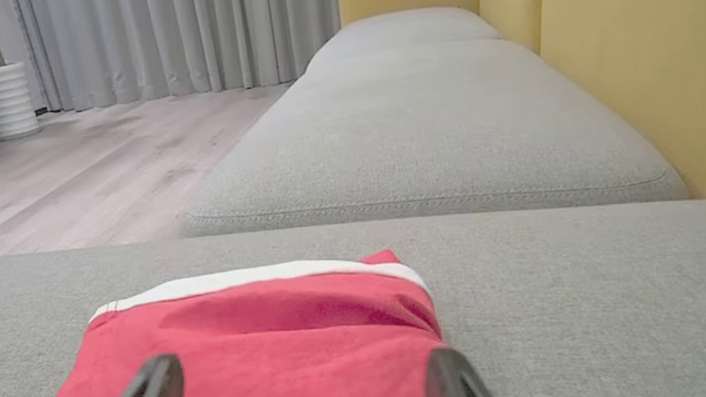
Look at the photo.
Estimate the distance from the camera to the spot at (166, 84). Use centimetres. 396.4 centimeters
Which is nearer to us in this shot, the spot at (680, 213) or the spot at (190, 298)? The spot at (190, 298)
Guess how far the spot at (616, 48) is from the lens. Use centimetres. 99.2 centimeters
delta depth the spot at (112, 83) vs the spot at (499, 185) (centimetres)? 332.9 centimeters
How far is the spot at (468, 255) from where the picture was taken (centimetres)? 39.0 centimeters
